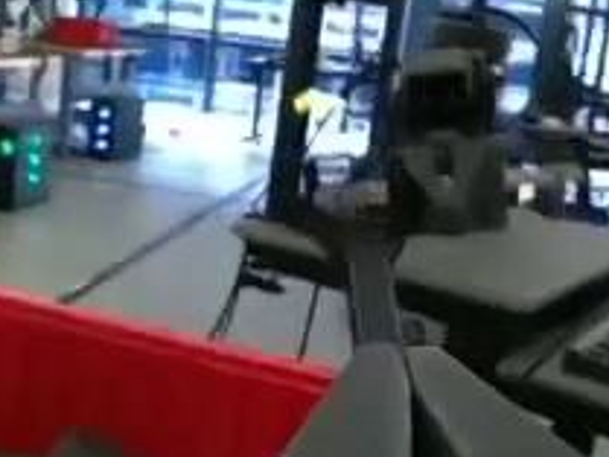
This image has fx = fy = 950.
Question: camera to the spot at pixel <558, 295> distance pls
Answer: 119.0 cm.

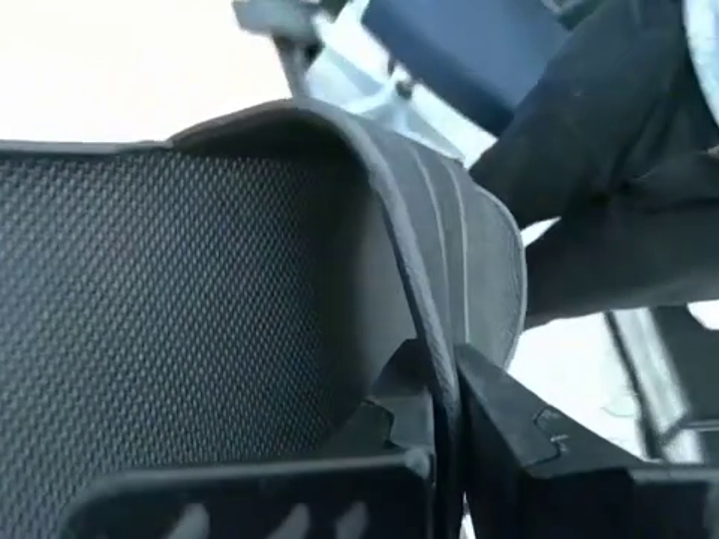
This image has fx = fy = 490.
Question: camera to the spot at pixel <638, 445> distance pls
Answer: 169.5 cm.

